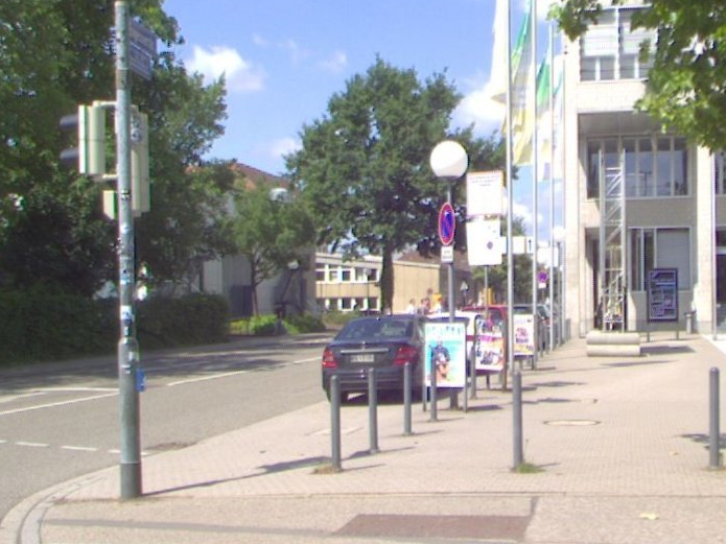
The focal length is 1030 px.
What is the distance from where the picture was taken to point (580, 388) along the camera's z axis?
1878cm

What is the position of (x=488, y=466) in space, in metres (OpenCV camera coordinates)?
(1.15, 1.70, 9.18)

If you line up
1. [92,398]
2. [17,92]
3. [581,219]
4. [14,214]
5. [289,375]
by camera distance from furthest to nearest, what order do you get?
[581,219]
[14,214]
[17,92]
[289,375]
[92,398]

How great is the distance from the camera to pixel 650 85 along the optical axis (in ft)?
30.5

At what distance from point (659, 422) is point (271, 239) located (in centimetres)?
4403

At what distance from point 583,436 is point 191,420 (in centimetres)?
619

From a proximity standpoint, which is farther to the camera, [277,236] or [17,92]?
[277,236]

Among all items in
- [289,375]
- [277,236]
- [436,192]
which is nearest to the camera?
[289,375]

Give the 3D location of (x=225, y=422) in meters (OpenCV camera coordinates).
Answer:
(-1.97, 2.10, 14.93)

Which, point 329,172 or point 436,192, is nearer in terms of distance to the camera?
point 436,192

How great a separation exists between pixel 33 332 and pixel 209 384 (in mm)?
12348

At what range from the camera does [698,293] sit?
42.3 m

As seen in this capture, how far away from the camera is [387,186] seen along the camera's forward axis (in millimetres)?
72581

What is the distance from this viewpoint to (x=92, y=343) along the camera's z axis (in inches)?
1362

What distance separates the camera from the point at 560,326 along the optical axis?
34983 millimetres

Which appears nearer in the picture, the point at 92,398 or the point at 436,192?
the point at 92,398

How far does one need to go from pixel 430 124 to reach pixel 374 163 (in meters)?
7.10

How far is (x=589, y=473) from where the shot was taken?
855 cm

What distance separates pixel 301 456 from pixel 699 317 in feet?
111

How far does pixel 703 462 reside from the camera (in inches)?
355

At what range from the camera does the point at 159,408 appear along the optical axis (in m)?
16.5

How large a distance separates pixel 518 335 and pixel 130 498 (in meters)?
15.9

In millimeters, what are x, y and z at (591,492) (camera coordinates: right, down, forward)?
(1745, 1611, 7622)
